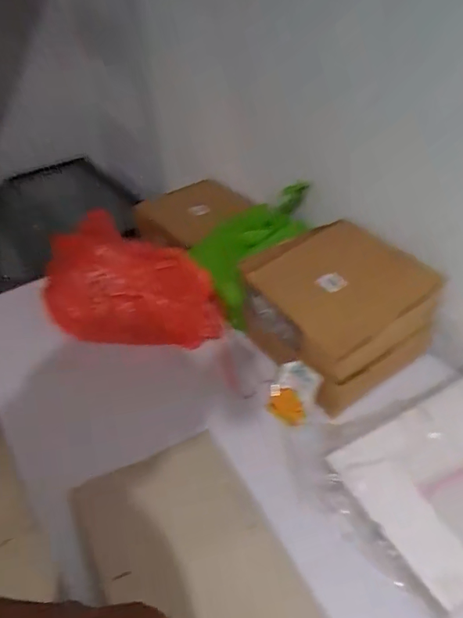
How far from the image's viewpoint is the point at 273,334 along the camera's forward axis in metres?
0.825

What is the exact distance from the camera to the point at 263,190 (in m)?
1.020

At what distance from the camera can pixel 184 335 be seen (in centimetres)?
92.2

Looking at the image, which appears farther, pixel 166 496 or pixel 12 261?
pixel 12 261

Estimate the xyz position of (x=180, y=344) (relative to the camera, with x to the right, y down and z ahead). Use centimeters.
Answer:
(-10.8, 7.5, 91.8)

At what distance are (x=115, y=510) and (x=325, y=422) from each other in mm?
375

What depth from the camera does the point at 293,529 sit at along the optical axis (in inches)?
25.97

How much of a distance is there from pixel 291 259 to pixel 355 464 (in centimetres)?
37.7

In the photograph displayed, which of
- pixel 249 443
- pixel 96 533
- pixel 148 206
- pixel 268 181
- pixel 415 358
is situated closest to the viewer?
pixel 96 533

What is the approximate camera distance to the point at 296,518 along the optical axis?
66.2cm

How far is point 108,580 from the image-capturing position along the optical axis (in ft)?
2.015

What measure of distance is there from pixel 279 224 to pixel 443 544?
678mm

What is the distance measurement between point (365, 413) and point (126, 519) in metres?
0.443

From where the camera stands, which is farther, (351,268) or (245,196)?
(245,196)

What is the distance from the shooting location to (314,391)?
768 millimetres

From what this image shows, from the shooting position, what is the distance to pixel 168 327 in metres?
0.922

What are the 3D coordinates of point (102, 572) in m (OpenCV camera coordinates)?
(-0.183, 0.373, 0.620)

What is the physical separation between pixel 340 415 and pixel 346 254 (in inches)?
11.58

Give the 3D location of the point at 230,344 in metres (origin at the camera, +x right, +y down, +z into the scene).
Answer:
(-0.002, 0.073, 0.893)

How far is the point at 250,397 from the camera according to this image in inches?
32.31

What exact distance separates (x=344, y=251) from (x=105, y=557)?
639 mm

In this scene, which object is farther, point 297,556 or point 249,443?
point 249,443

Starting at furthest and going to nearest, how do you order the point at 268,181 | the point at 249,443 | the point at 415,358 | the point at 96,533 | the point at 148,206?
the point at 148,206
the point at 268,181
the point at 415,358
the point at 249,443
the point at 96,533
